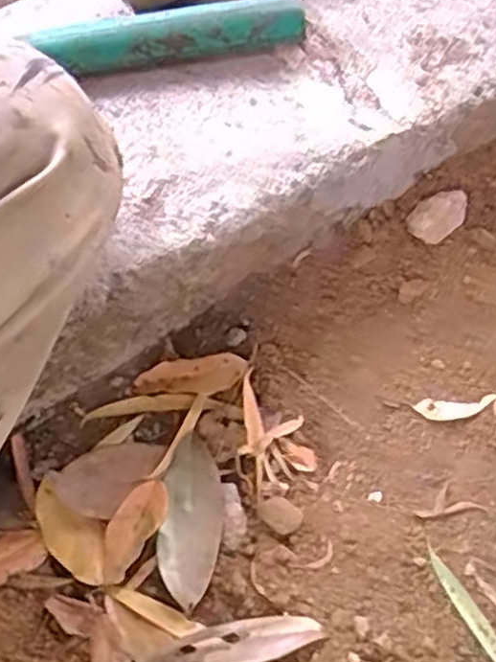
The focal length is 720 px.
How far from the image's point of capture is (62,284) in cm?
35.5

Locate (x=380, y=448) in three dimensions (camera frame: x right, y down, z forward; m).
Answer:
(0.094, 0.083, 0.515)

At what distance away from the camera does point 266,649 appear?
44.4cm

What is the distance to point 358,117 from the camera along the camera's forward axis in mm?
480

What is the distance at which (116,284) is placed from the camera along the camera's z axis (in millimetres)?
443

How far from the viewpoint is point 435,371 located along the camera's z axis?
1.714 feet

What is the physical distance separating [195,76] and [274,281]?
0.15m

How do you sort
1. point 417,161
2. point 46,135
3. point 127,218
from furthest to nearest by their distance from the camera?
1. point 417,161
2. point 127,218
3. point 46,135

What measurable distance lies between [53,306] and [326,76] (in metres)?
0.26

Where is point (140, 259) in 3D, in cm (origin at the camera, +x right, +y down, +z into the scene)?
(-6.5, -4.4, 44.4)

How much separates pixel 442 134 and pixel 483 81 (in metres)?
0.05

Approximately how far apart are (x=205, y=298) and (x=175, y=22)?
0.19 m

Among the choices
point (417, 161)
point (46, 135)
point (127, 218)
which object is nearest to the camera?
point (46, 135)

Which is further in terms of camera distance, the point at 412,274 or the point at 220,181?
the point at 412,274

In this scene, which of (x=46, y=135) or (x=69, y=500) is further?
(x=69, y=500)

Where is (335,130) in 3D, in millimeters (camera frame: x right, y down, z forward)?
(58, -134, 475)

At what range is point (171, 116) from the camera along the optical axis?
48.2cm

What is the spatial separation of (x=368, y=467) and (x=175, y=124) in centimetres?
27.1

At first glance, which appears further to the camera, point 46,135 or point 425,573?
point 425,573

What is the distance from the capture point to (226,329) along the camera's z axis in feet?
1.75

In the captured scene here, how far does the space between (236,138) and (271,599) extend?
0.30 metres

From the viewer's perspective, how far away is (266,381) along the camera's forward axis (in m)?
0.52

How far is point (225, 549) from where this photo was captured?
1.607ft
